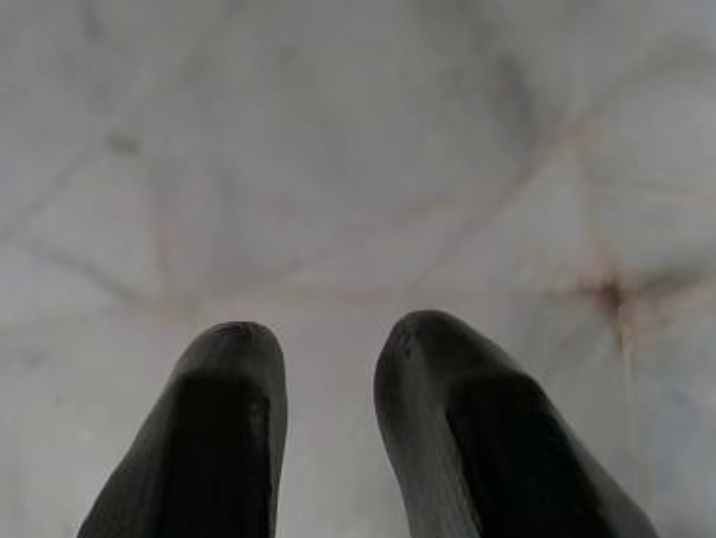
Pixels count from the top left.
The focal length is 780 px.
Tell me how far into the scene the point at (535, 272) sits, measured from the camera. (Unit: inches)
26.7 in.
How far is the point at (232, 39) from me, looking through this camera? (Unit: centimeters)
Around 78.2 cm.
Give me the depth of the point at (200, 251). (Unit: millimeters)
About 698 mm from the camera.
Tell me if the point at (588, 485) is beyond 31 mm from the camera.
yes
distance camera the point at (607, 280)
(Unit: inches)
Approximately 26.6 in.
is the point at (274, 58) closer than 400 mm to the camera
no
